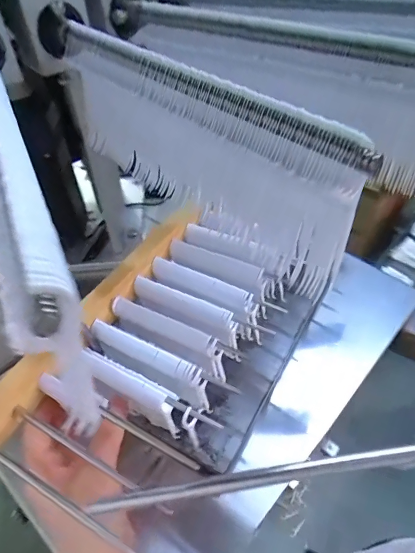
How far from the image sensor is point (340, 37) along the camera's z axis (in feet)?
0.691

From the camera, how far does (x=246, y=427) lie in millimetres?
372

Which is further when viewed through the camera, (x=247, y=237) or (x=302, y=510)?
(x=302, y=510)

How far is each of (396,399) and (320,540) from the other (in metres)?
0.524

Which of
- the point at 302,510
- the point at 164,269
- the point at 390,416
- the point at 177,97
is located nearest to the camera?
the point at 177,97

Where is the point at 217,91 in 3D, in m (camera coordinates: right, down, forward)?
(0.004, -0.078, 0.171)

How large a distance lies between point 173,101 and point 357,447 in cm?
146.1

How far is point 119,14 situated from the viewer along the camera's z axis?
271 mm

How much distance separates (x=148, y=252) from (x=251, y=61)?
0.190 metres

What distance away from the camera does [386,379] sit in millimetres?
1393

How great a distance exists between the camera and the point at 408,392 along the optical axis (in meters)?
1.386

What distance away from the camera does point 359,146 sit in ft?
0.434

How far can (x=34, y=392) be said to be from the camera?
0.296 m

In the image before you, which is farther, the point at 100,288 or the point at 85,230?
the point at 85,230

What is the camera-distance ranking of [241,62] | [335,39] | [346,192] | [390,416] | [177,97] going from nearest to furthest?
1. [346,192]
2. [177,97]
3. [335,39]
4. [241,62]
5. [390,416]

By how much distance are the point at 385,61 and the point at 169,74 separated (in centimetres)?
10.9

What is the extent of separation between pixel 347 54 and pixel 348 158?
10.9 cm

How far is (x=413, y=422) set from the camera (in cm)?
136.7

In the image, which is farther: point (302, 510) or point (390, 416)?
point (390, 416)

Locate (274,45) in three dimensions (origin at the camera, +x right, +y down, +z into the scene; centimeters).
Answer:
(3.9, -13.3, 23.2)

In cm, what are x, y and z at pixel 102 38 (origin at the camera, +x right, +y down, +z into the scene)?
(-5.8, -13.2, 22.3)

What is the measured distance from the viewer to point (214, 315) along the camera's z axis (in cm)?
33.6

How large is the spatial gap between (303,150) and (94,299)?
0.788 feet
